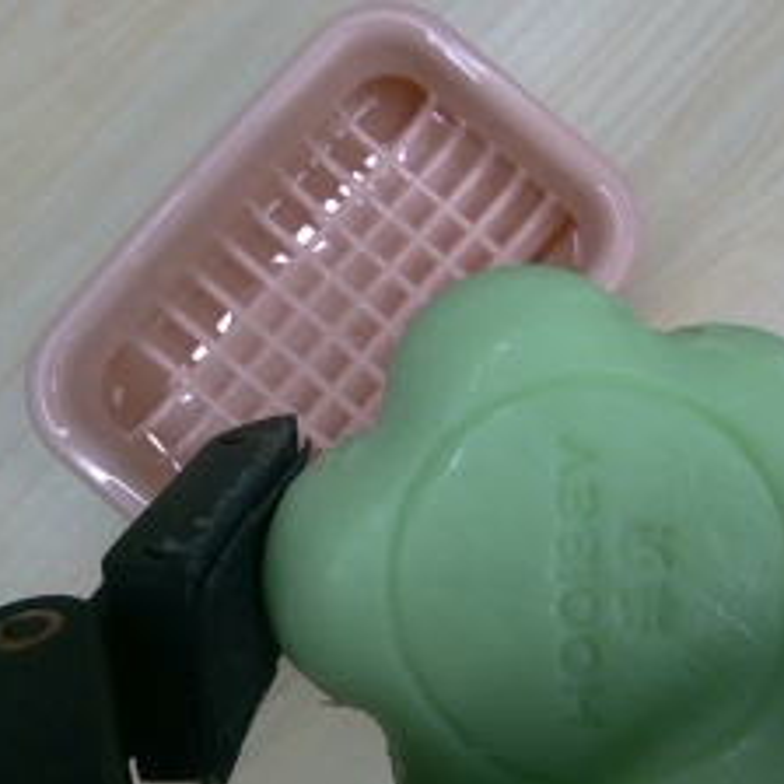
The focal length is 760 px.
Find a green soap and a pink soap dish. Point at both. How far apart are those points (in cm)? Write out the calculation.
Green soap: pixel (554, 589), depth ≈ 7.3 cm
Pink soap dish: pixel (393, 176), depth ≈ 17.7 cm
Difference in the image plane ≈ 7.8 cm
Depth difference = 17.7 − 7.3 = 10.4 cm
Distance = √(difference in the image plane² + depth difference²) = √(7.8² + 10.4²) = 13.0 cm
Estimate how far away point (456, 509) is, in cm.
7.2
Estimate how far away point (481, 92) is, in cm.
16.6
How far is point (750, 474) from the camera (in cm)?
7.3
